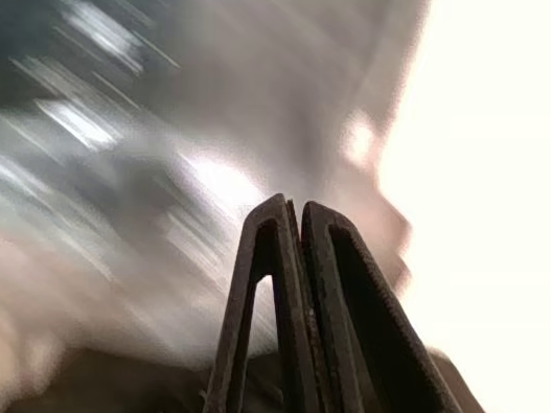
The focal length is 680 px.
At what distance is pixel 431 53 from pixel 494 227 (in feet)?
0.491

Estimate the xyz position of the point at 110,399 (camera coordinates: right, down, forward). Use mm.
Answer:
(-119, 137, 463)

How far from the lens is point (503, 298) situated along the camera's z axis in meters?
0.567

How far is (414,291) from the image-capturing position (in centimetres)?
59.1

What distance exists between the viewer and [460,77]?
0.483 metres

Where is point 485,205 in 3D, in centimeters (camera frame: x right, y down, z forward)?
(16.1, 0.0, 52.7)

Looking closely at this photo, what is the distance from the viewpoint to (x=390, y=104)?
20.07 inches

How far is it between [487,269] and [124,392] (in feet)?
1.008

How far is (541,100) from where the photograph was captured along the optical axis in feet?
1.554

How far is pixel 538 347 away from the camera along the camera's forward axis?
1.913 ft

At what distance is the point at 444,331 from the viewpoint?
1.985 feet

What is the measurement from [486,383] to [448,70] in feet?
0.997

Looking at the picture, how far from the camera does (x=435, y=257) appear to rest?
56.7 cm

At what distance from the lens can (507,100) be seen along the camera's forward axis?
0.481 m

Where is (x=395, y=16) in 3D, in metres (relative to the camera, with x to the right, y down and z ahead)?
(0.082, -0.131, 0.477)
